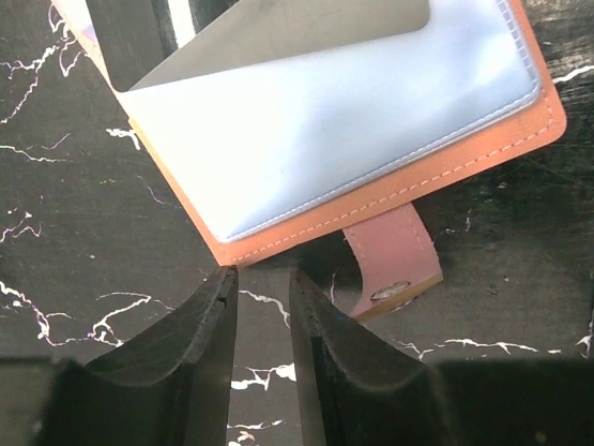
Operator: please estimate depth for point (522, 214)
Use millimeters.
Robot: 127
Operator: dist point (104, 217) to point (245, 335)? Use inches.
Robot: 2.6
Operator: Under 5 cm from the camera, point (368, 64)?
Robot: No
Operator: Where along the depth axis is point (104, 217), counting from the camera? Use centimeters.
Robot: 16.1
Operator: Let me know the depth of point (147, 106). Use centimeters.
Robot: 12.8
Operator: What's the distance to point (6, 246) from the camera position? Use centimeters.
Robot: 18.0
